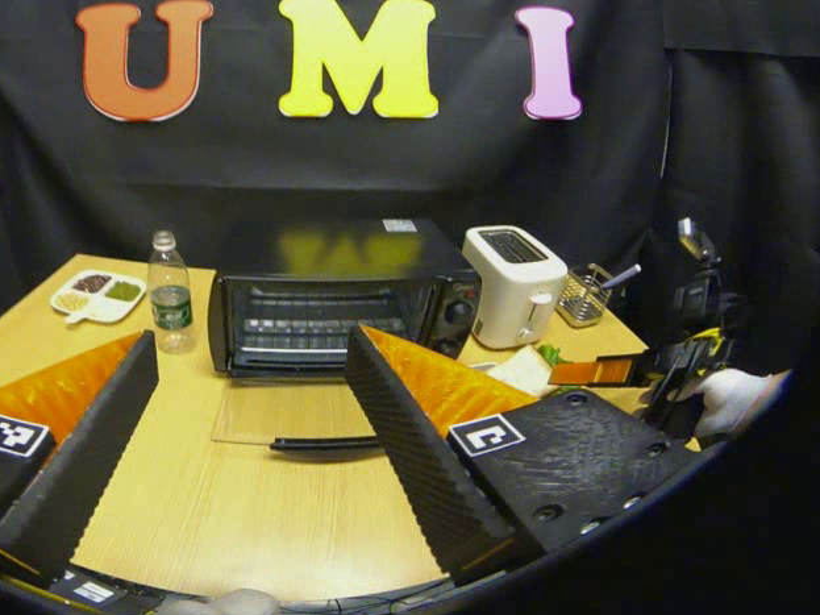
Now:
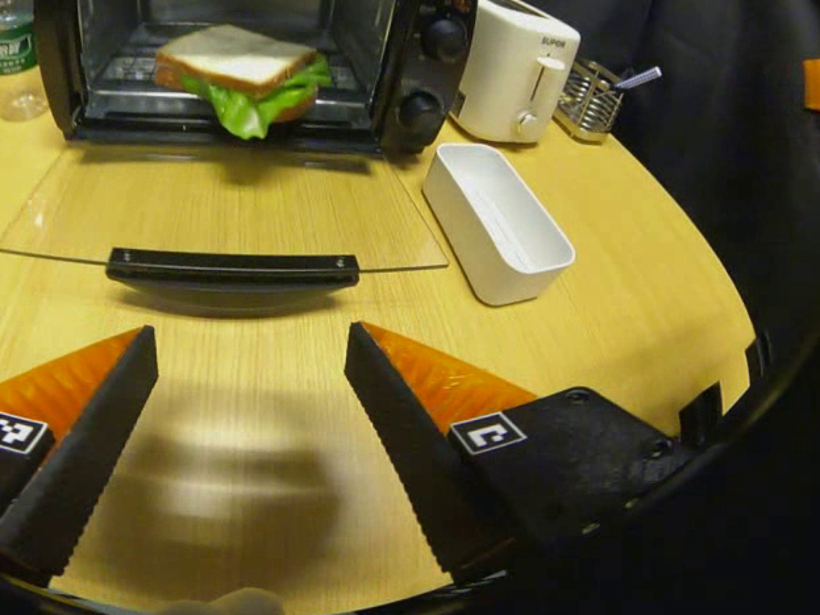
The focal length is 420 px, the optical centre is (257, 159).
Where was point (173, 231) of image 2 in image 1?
[296, 433]
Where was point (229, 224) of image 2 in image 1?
[329, 428]
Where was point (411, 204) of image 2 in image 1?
hidden
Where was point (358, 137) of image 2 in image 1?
hidden
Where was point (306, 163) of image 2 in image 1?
hidden
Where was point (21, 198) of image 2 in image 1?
[193, 412]
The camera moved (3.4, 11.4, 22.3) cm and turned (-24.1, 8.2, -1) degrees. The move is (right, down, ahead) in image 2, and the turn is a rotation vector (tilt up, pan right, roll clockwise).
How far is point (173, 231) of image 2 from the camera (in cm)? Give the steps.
In image 1: (296, 433)
Lens distortion: too large to triangulate
Depth: about 28.5 cm
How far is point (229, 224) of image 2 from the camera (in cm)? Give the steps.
In image 1: (329, 428)
Lens distortion: too large to triangulate
Depth: about 29.5 cm
